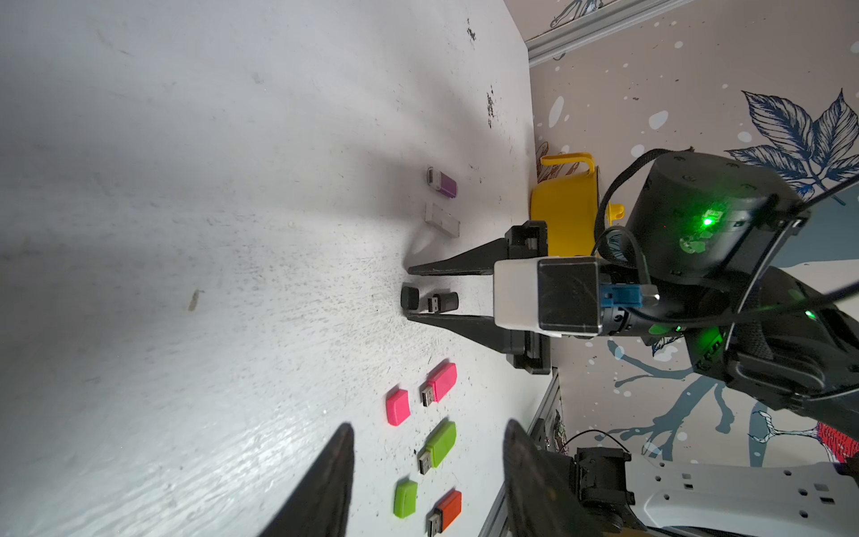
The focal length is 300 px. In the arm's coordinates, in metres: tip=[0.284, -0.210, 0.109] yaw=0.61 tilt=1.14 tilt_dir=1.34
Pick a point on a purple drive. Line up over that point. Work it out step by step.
Purple drive: pixel (442, 182)
Spot straight below the gripper: (258, 395)
Error right in the picture: about 0.157 m
Error up in the picture: about 0.157 m
Picture right, in the arm's axes = (cos(yaw), sin(yaw)) = (cos(0.61), sin(0.61)) = (0.820, 0.573)
Picture up, in the arm's axes = (-sin(yaw), cos(yaw)) = (-0.573, 0.820)
Move = error right * picture right + error up * picture up = 0.157 * (0.820, 0.573) + 0.157 * (-0.573, 0.820) = (0.039, 0.219) m
Target = tip + move = (0.284, -0.210) + (0.039, 0.219) = (0.323, 0.009) m
Distance to move = sqrt(0.039^2 + 0.219^2) = 0.222 m
Lined up before the move (within 0.02 m)? 0.222 >= 0.02, so no
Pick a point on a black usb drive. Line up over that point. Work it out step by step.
Black usb drive: pixel (443, 302)
Spot straight below the gripper: (258, 395)
Error right in the picture: about 0.161 m
Error up in the picture: about 0.049 m
Picture right, in the arm's axes = (cos(yaw), sin(yaw)) = (cos(0.61), sin(0.61)) = (0.820, 0.573)
Picture up, in the arm's axes = (-sin(yaw), cos(yaw)) = (-0.573, 0.820)
Move = error right * picture right + error up * picture up = 0.161 * (0.820, 0.573) + 0.049 * (-0.573, 0.820) = (0.104, 0.132) m
Target = tip + move = (0.284, -0.210) + (0.104, 0.132) = (0.388, -0.078) m
Distance to move = sqrt(0.104^2 + 0.132^2) = 0.168 m
Lined up before the move (within 0.02 m)? 0.168 >= 0.02, so no
